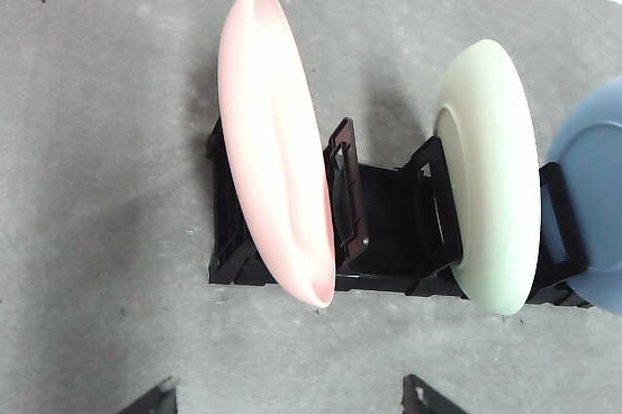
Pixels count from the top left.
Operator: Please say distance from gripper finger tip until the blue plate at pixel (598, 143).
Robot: 39.6 centimetres
